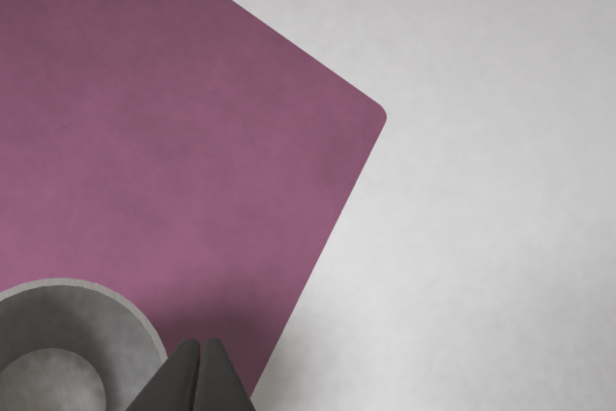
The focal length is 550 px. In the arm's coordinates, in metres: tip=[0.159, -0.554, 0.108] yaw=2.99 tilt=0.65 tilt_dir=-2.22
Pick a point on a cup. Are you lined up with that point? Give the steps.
Cup: at (46, 352)
Where the gripper would land if lowered vertically: (122, 394)
Offset right in the picture ≈ -0.037 m
Offset up in the picture ≈ 0.021 m
Picture right, in the arm's axes = (cos(yaw), sin(yaw)) = (cos(2.99), sin(2.99)) = (-0.989, 0.151)
Picture up, in the arm's axes = (-sin(yaw), cos(yaw)) = (-0.151, -0.989)
Move = offset right × picture right + offset up × picture up = -0.037 × (-0.989, 0.151) + 0.021 × (-0.151, -0.989) = (0.033, -0.026) m
Target = tip + move = (0.159, -0.554) + (0.033, -0.026) = (0.192, -0.580) m
Distance to move = √(0.033² + (-0.026)²) = 0.042 m
Lined up (within 0.02 m)? 0.042 ≥ 0.02, so no
